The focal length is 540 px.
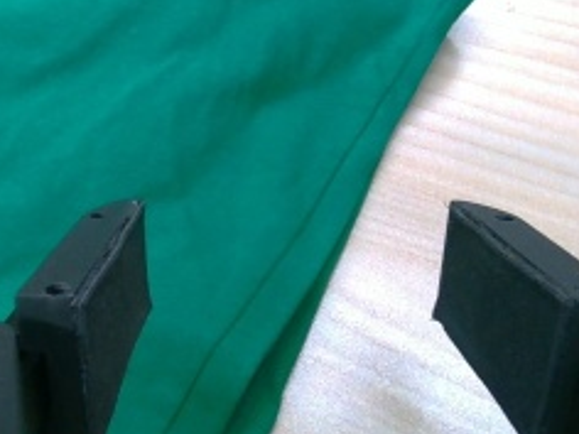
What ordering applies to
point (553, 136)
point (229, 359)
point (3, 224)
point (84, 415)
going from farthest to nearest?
point (553, 136)
point (3, 224)
point (229, 359)
point (84, 415)

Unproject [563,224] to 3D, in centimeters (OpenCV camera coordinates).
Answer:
(7.8, 0.2, 15.9)

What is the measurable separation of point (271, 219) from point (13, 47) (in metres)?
0.11

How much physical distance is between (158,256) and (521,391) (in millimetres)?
94

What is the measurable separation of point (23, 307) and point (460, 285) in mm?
70

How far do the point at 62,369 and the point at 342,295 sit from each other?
3.71 inches

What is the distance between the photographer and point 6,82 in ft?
0.56

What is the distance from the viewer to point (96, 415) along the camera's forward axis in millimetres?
70

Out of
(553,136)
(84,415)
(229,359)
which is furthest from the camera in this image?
(553,136)

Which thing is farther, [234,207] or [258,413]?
[234,207]

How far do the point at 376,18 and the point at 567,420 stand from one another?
0.14m

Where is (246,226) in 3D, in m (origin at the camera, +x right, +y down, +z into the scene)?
(-0.012, 0.003, 0.150)

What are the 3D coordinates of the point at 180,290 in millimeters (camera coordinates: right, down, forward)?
(-28, 19, 135)

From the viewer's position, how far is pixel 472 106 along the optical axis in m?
0.18

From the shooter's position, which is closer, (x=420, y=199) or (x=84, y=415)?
(x=84, y=415)

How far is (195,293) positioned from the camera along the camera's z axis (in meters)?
0.14

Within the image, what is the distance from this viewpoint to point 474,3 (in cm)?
20.2

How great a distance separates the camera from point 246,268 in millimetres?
141

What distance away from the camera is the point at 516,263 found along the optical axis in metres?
0.08

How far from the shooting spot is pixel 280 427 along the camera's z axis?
0.13 m

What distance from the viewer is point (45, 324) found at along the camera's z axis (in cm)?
6.5

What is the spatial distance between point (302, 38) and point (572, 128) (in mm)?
91

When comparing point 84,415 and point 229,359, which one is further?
point 229,359
